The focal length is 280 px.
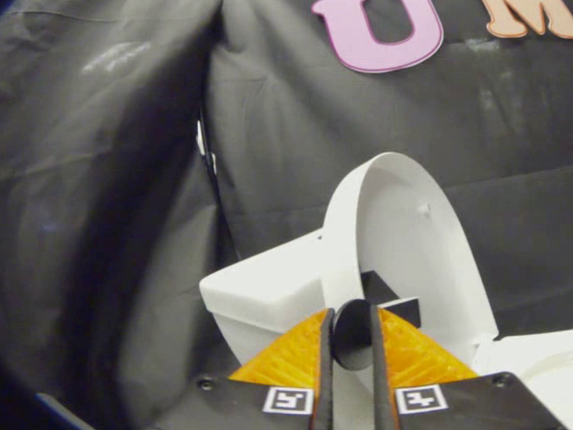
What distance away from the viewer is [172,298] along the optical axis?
1.546 ft

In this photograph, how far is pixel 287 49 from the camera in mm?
590

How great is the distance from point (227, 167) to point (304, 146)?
0.196 m

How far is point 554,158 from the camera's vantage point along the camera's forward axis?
0.400 metres

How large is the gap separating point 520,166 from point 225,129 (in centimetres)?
69.3

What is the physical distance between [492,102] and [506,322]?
2.079ft

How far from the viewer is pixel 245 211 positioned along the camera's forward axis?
683 mm

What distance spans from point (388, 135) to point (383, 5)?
38.2 cm

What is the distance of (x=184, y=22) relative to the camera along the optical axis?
1.712ft

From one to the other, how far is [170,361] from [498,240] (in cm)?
71.4

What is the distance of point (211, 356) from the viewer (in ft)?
1.475

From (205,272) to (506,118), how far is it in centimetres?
73.5

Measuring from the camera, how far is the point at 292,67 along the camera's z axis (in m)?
0.595

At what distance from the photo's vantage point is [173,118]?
0.573 metres

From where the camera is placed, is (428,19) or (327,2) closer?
(428,19)

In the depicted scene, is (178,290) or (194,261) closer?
(178,290)

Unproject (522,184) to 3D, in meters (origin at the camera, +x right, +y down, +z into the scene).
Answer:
(0.497, -0.071, 0.448)

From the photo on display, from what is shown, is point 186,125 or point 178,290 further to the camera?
point 186,125

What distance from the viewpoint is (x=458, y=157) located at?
49.6 centimetres

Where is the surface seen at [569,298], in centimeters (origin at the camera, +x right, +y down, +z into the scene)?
(71.9, 28.5, 43.1)

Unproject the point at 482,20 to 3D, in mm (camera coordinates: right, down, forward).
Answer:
(400, -512, 369)
